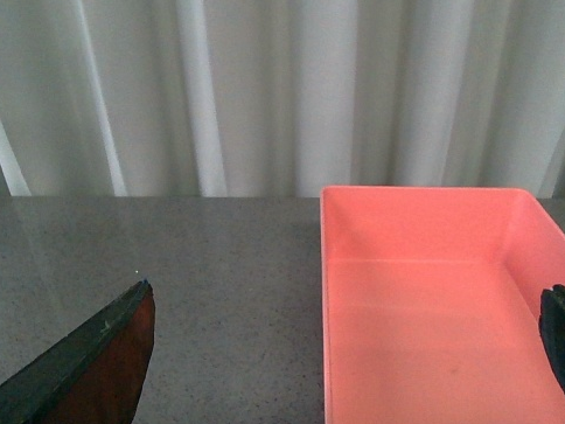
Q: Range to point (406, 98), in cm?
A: 63.5
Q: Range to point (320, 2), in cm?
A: 56.6
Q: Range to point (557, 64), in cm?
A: 57.6
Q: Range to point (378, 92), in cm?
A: 64.1
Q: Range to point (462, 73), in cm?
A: 58.7
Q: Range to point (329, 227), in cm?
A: 54.8
